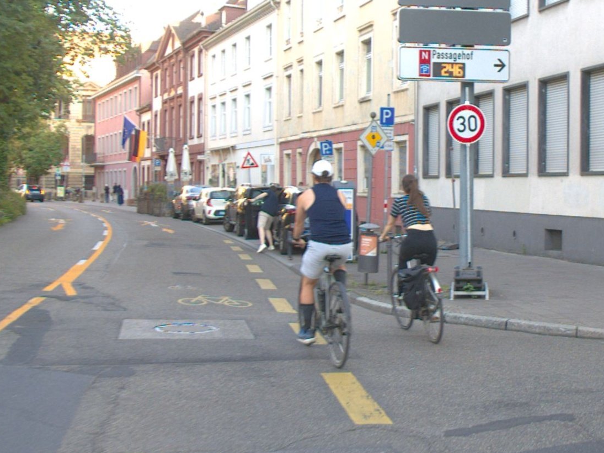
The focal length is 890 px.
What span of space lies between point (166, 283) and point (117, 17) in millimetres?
15197

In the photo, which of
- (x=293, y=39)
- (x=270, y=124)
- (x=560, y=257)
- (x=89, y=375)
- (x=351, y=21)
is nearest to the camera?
(x=89, y=375)

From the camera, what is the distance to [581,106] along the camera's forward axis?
17558 mm

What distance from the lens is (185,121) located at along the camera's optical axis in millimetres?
63705

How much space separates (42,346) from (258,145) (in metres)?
39.4

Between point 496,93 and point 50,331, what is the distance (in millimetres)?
14597

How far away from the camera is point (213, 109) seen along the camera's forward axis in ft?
187

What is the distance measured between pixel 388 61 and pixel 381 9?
1.87m

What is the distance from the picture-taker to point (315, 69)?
37756mm

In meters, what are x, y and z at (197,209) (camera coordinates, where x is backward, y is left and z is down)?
(-39.90, 4.57, -0.74)

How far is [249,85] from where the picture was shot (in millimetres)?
49322

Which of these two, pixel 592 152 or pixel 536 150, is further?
pixel 536 150

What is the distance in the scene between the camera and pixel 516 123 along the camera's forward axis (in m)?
20.8

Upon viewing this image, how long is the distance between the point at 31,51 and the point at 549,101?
22593 millimetres

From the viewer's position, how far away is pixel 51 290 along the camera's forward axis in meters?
13.0

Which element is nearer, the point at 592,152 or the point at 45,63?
the point at 592,152

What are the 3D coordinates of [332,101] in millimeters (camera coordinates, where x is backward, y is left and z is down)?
(-35408, -1220, -4733)

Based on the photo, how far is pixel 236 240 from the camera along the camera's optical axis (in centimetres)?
2757

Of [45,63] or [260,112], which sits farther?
[260,112]

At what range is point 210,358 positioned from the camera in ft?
26.7

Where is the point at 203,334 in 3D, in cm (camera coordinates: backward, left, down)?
(-919, 98, 104)

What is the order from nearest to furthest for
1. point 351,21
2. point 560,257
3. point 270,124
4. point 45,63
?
1. point 560,257
2. point 351,21
3. point 45,63
4. point 270,124

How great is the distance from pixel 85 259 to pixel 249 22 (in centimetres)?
3242
